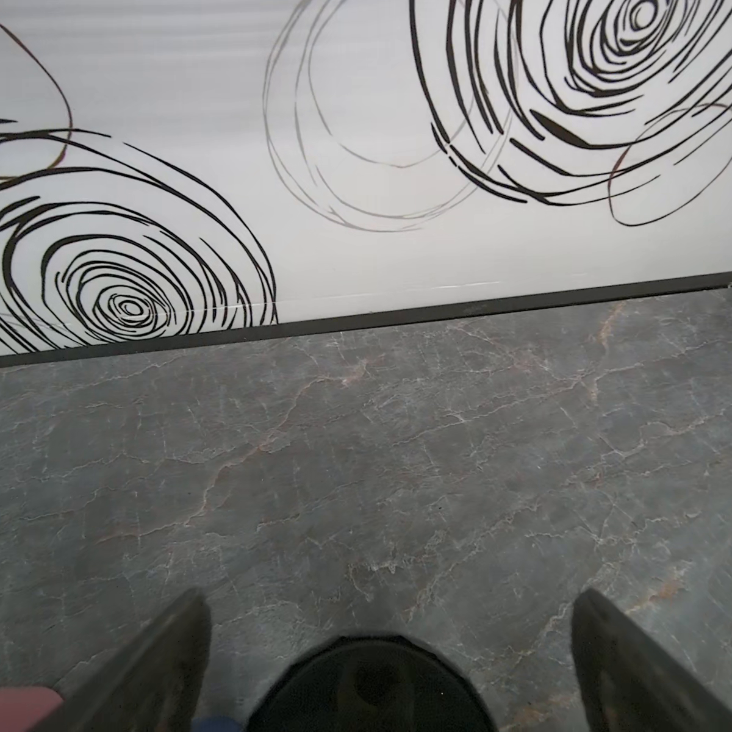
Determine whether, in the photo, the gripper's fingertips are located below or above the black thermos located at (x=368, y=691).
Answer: above
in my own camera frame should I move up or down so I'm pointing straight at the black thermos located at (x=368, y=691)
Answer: down
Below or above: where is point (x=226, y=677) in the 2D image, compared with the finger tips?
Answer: below
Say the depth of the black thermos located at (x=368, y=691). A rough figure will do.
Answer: 9cm
